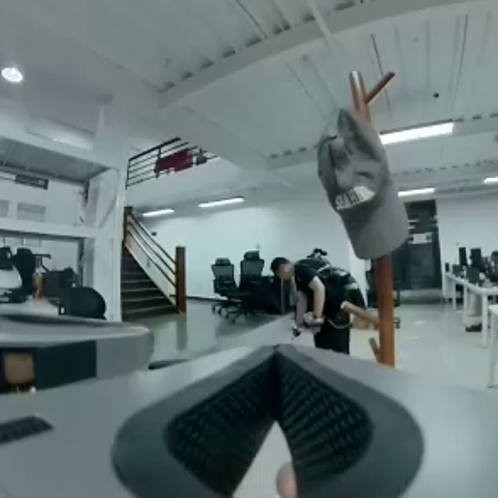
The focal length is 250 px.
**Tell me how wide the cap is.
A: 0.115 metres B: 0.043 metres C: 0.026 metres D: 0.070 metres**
A

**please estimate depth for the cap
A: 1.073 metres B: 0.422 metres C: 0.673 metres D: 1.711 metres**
B

